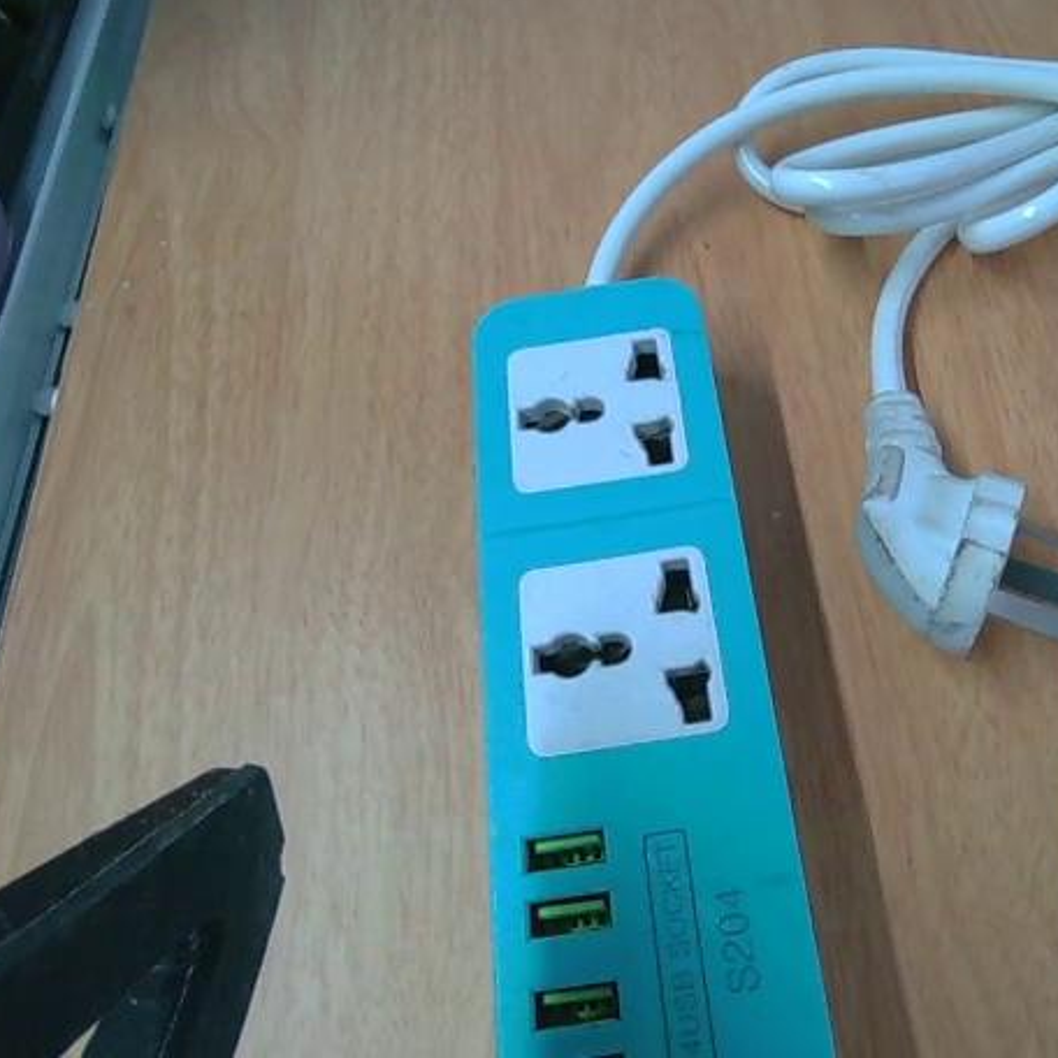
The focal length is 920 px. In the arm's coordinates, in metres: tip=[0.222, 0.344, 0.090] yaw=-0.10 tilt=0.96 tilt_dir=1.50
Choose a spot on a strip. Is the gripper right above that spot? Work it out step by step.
Strip: at (632, 713)
Spot straight below the gripper: (688, 877)
Error right in the picture ≈ -0.010 m
Error up in the picture ≈ 0.026 m
Picture right, in the arm's axes = (cos(yaw), sin(yaw)) = (cos(-0.10), sin(-0.10)) = (0.995, -0.100)
Picture up, in the arm's axes = (-sin(yaw), cos(yaw)) = (0.100, 0.995)
Move = error right * picture right + error up * picture up = -0.010 * (0.995, -0.100) + 0.026 * (0.100, 0.995) = (-0.007, 0.027) m
Goal = tip + move = (0.222, 0.344) + (-0.007, 0.027) = (0.215, 0.371) m
Length of the move = sqrt((-0.007)^2 + 0.027^2) = 0.028 m
Lined up (within 0.02 m)? 0.028 >= 0.02, so no
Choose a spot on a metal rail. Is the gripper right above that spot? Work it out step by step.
Metal rail: at (26, 293)
Spot straight below the gripper: (688, 877)
Error right in the picture ≈ -0.184 m
Error up in the picture ≈ 0.152 m
Picture right, in the arm's axes = (cos(yaw), sin(yaw)) = (cos(-0.10), sin(-0.10)) = (0.995, -0.100)
Picture up, in the arm's axes = (-sin(yaw), cos(yaw)) = (0.100, 0.995)
Move = error right * picture right + error up * picture up = -0.184 * (0.995, -0.100) + 0.152 * (0.100, 0.995) = (-0.168, 0.170) m
Goal = tip + move = (0.222, 0.344) + (-0.168, 0.170) = (0.054, 0.514) m
Length of the move = sqrt((-0.168)^2 + 0.170^2) = 0.239 m
Lined up (within 0.02 m)? 0.239 >= 0.02, so no
